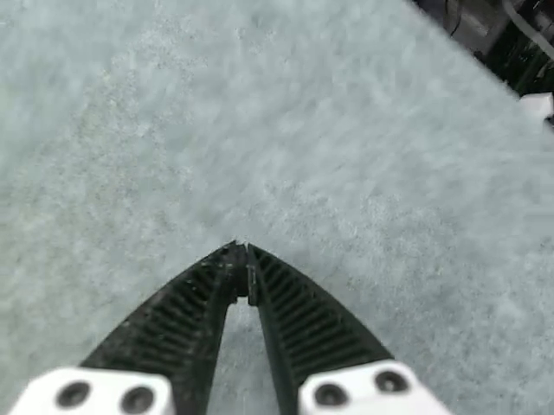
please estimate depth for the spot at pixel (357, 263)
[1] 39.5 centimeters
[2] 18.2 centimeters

2

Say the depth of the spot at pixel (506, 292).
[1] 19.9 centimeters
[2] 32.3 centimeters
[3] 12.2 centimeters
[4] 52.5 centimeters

1

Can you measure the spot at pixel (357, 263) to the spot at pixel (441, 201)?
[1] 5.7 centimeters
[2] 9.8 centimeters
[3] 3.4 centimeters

1

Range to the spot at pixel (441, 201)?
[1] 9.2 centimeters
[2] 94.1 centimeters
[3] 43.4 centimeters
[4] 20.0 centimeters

4

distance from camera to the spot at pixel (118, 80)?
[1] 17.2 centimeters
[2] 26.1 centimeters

1

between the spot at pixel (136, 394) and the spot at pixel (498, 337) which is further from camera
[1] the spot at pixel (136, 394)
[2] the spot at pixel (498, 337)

2

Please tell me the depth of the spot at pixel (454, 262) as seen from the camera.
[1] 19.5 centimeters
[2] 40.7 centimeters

1

